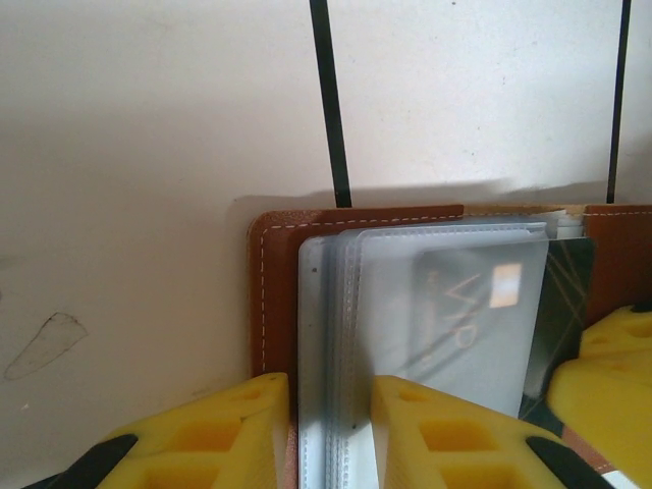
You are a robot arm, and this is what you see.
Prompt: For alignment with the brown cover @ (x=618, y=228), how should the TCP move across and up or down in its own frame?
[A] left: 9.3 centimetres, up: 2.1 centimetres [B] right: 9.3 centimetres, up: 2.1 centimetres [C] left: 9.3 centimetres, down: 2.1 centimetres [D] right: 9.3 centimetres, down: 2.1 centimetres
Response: [B]

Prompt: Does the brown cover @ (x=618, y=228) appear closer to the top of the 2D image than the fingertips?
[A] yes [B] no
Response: [A]

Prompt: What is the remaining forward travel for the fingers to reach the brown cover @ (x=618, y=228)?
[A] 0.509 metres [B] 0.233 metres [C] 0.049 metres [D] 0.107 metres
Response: [C]

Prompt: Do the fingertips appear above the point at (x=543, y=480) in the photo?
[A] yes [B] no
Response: [A]

